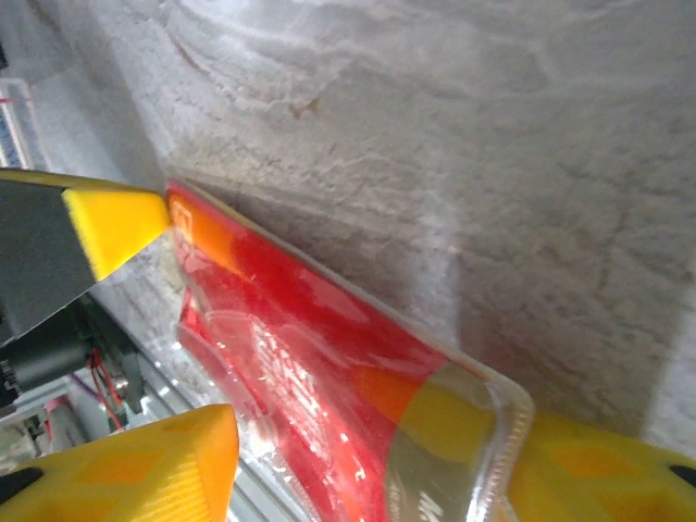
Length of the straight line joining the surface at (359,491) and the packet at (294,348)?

approximately 37 mm

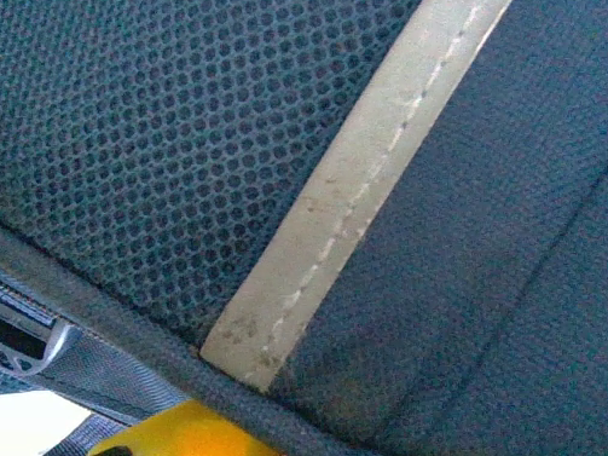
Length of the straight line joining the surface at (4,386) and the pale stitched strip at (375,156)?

approximately 181 mm

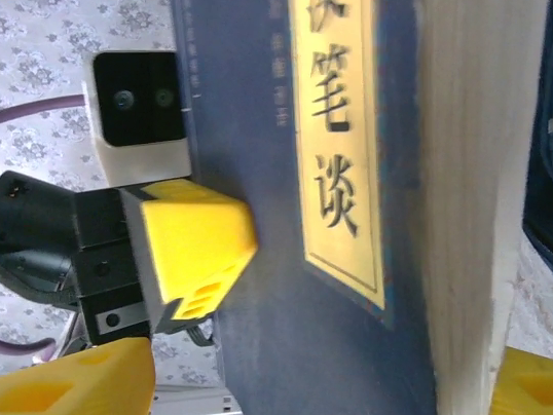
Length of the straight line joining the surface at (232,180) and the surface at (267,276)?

approximately 32 mm

